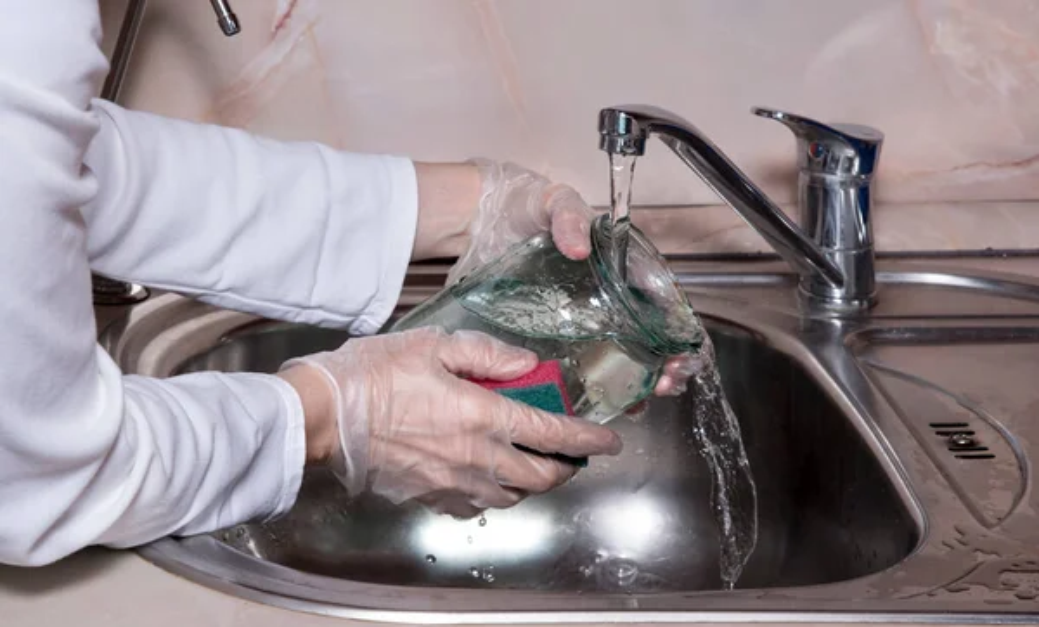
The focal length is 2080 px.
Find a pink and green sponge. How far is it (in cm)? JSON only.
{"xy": [539, 397], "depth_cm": 111.2}
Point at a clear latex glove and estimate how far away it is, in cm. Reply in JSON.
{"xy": [444, 421], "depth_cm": 111.9}
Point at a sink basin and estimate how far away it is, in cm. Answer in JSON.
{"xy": [612, 497], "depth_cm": 135.5}
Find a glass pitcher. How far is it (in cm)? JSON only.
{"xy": [579, 316], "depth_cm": 111.5}
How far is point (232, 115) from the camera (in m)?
1.45
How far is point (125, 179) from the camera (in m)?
1.17
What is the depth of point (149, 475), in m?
0.98
